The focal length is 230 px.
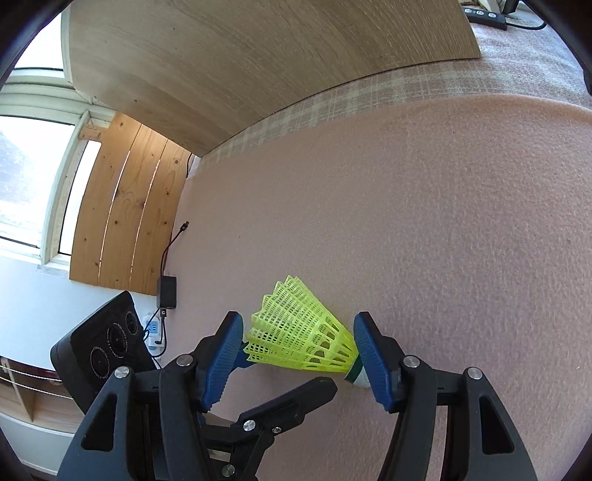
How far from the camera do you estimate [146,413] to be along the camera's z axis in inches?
2.31

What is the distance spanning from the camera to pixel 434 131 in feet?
0.385

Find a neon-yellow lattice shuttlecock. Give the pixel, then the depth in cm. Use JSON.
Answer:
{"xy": [302, 331], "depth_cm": 12.4}

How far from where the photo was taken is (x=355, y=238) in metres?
0.154

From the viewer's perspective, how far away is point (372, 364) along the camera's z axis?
0.084m

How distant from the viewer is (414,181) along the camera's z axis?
127 millimetres

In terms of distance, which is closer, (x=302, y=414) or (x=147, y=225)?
(x=302, y=414)

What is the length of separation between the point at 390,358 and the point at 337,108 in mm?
214

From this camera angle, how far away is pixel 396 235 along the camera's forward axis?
133mm

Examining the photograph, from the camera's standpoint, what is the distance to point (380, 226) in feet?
0.464

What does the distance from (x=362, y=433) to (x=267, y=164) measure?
0.278 meters

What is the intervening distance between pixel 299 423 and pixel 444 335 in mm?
89

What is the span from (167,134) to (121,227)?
0.821 ft

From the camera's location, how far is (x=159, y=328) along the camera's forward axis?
464 millimetres

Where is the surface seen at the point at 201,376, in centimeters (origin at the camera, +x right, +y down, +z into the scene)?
(-3.4, 4.3, 6.9)

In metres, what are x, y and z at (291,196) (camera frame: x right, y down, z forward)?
(-0.005, -0.057, 0.210)

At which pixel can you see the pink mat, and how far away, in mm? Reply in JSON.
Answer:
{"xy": [425, 221], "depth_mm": 120}

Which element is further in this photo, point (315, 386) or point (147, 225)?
point (147, 225)

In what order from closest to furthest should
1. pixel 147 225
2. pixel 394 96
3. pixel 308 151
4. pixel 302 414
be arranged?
pixel 302 414 < pixel 394 96 < pixel 308 151 < pixel 147 225
